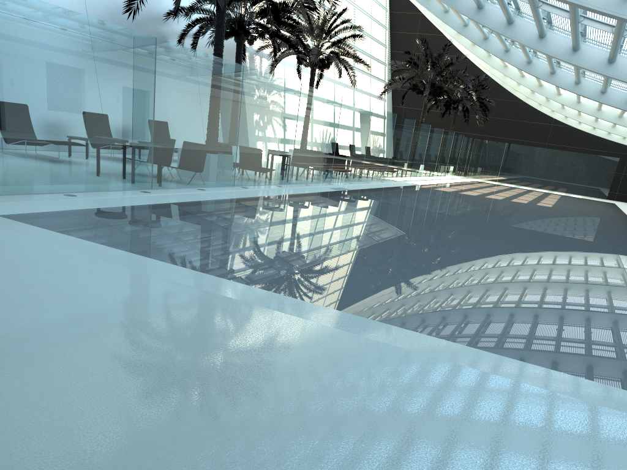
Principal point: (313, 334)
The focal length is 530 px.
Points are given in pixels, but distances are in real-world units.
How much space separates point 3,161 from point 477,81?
33789 millimetres

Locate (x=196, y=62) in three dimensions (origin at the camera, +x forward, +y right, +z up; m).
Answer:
(10.55, -2.30, 5.38)

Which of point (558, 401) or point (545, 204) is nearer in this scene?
point (558, 401)

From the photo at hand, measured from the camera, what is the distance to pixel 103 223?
7.08 m

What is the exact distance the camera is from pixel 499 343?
469 cm

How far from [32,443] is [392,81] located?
30548 millimetres

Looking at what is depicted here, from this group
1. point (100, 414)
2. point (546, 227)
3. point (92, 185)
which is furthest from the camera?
point (546, 227)

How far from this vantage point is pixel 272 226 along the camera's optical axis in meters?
8.63

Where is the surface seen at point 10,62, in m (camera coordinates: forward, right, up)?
(7.30, -4.15, 3.72)

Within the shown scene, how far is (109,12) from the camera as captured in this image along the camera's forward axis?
1637cm

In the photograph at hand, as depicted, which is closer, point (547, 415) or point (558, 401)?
point (547, 415)

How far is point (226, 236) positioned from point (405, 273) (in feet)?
8.26

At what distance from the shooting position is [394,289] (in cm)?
594

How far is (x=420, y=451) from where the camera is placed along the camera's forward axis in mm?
2735

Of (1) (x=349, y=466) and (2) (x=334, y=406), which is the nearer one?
(1) (x=349, y=466)

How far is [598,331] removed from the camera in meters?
5.45

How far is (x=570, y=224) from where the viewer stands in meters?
15.9

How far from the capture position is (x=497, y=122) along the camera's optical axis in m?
37.7

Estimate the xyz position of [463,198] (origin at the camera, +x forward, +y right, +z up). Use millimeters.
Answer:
(19926, 5611, 5068)

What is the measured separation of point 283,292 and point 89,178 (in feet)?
18.3

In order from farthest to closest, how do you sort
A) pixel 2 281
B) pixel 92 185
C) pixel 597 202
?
pixel 597 202 → pixel 92 185 → pixel 2 281

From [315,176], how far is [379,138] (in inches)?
219

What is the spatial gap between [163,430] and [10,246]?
12.2 feet
